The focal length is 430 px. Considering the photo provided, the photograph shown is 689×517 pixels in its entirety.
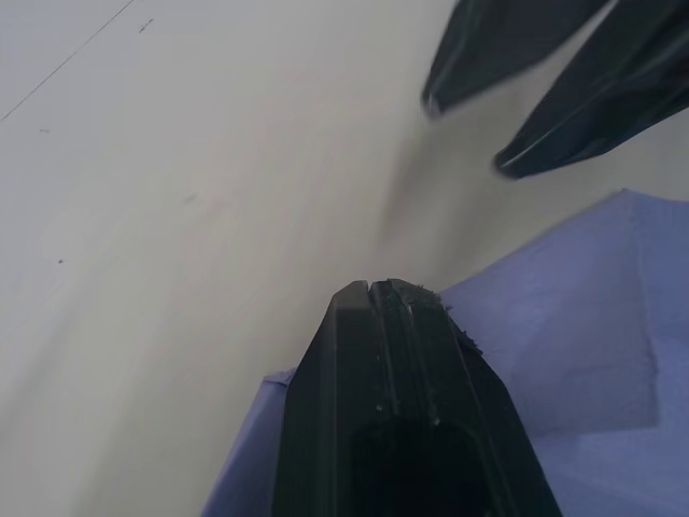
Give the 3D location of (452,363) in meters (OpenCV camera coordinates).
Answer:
(0.016, 0.016, 0.063)

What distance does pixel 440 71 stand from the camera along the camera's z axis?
90 mm

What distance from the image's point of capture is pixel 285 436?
0.06 meters

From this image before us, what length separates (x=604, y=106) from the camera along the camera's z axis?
76 mm

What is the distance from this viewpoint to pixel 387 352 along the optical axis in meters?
0.06

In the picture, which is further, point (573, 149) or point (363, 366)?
point (573, 149)

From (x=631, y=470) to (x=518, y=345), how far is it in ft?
0.09

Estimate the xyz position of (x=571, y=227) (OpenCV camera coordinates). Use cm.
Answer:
(5.5, -0.7, 10.3)

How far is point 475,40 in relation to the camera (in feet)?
0.27

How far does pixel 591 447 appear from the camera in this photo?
7.7 cm

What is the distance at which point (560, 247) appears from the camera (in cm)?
9.9

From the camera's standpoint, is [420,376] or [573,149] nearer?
[420,376]

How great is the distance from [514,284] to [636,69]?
1.89 inches

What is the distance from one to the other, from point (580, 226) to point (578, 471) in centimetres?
5.4

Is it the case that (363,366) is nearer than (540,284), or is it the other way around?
(363,366)

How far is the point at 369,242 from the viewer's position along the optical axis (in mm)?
126

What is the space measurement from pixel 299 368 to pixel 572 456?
53 mm

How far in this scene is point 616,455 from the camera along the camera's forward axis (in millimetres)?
76

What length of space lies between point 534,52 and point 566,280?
0.05 meters

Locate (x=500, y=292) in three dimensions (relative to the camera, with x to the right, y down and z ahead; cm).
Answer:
(3.6, 0.8, 9.8)
